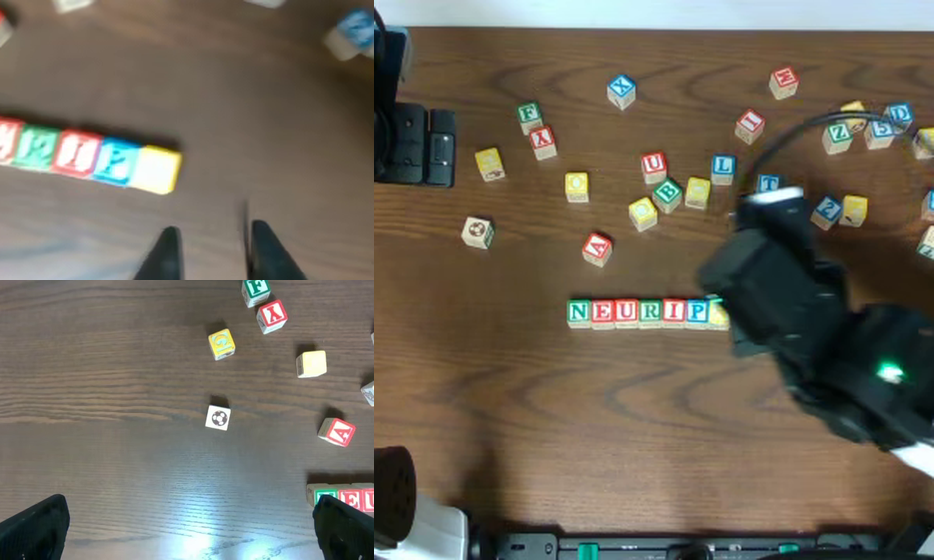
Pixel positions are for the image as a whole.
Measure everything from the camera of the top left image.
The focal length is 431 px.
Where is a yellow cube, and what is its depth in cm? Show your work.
Location: (155, 168)
Edge pixels: (150, 192), (161, 148)
Span in pixels = √((161 − 150)² + (192 − 148)²) = 45 px
True span ≈ 3.4 cm
Distance = focal length × true span ÷ span in pixels = 431 × 3.4 ÷ 45 = 32.6 cm
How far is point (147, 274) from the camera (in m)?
0.07
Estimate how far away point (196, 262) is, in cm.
34.5
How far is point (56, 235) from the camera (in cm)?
33.9
